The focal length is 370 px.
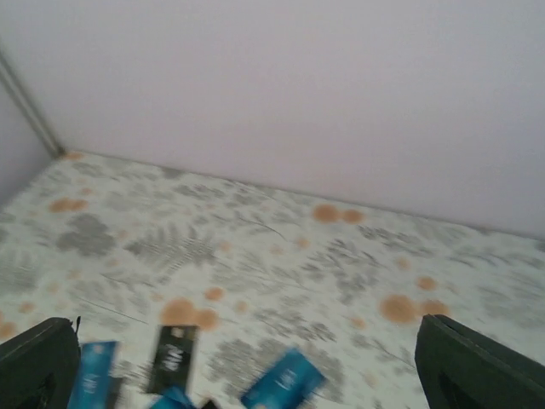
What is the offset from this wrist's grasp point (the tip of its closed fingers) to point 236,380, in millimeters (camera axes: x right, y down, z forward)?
(-36, 165, 315)

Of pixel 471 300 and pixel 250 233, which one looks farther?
pixel 250 233

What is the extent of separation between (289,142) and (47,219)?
18.31 inches

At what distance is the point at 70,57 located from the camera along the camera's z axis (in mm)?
592

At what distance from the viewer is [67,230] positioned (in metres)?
0.611

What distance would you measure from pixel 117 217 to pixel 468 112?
54.1cm

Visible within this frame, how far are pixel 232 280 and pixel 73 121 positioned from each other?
19.60 inches

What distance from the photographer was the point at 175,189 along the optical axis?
0.656 meters

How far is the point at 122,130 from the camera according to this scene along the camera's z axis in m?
0.680

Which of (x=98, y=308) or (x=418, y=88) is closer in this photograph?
(x=418, y=88)

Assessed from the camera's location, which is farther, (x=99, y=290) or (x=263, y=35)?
(x=99, y=290)

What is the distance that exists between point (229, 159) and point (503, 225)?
0.414 meters

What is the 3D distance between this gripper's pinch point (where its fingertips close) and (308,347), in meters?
0.362

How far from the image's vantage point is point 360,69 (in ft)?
1.412

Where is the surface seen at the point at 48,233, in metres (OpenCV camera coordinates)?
(-0.395, 0.052, 0.610)

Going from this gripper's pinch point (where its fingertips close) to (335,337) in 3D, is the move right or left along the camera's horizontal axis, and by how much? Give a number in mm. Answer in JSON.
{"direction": "right", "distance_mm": 80}

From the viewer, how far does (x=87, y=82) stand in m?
0.620

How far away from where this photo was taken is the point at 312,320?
453 millimetres

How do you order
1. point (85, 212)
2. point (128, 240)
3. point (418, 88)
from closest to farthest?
point (418, 88), point (128, 240), point (85, 212)

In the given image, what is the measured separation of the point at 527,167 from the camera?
1.453 feet

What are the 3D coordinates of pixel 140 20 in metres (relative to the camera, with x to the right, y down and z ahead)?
(-0.183, -0.254, 0.490)

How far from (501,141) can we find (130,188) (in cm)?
58.0

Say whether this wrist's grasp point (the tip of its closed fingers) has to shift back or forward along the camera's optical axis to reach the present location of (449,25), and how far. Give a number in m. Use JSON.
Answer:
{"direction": "forward", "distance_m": 0.273}

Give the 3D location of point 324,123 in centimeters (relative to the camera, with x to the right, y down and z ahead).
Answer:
(6.8, -10.9, 50.2)

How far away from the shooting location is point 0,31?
1.990 feet

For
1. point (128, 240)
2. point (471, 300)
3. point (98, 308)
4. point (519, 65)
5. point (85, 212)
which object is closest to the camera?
point (519, 65)

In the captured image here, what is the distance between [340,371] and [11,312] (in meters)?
0.469
